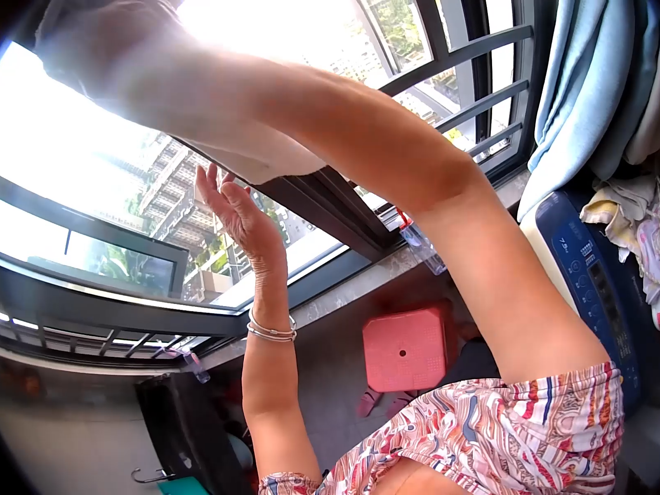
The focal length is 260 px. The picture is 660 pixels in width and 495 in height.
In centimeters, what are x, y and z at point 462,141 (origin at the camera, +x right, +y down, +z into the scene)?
(38.1, -30.8, 62.0)

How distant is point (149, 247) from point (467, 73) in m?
1.290

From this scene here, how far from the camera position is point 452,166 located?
0.145 m

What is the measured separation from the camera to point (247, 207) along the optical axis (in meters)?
0.254

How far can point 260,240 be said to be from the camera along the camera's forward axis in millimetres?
266

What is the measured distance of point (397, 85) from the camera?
27.9 centimetres

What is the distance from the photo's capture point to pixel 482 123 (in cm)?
51.5

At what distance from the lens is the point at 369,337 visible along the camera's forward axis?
83.3 centimetres

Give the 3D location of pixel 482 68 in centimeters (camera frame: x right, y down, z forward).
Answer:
(30.1, -36.3, 34.7)

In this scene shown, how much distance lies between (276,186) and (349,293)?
478 millimetres

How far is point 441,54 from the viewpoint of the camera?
0.246 metres

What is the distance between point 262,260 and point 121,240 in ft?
3.685

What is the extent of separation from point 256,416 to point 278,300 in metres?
0.151

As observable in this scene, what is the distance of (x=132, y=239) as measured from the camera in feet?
3.001

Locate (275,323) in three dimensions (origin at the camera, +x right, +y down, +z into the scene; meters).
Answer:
(-0.064, 0.088, 0.283)

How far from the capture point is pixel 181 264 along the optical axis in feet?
3.423
